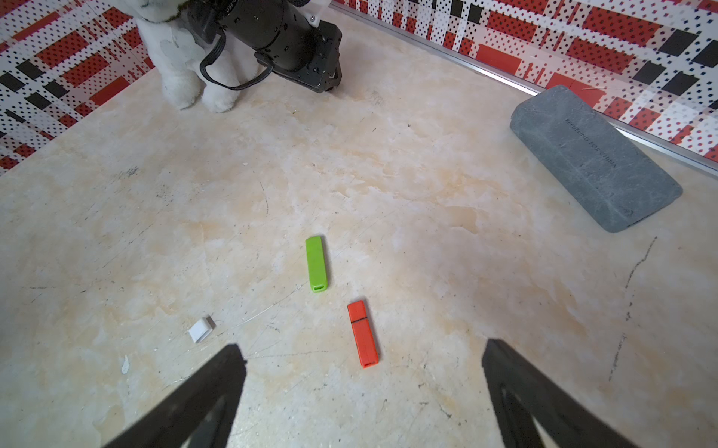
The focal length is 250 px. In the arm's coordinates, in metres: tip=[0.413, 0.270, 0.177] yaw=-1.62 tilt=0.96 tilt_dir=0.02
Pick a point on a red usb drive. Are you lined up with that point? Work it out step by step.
Red usb drive: at (357, 311)
Spot straight below the gripper: (379, 365)
Gap right in the image ~ -0.021 m
Gap up in the image ~ 0.044 m
Image right, in the arm's axes = (cos(yaw), sin(yaw)) = (cos(-1.62), sin(-1.62)) = (-0.049, -0.999)
Image up, in the arm's axes = (-sin(yaw), cos(yaw)) = (0.999, -0.049)
Move = gap right * image right + gap up * image up = -0.021 * (-0.049, -0.999) + 0.044 * (0.999, -0.049) = (0.045, 0.019) m
Target = tip + move = (0.413, 0.270) + (0.045, 0.019) = (0.458, 0.289) m
Distance to move = sqrt(0.045**2 + 0.019**2) = 0.049 m
Lined up (within 0.02 m)? 0.049 >= 0.02, so no
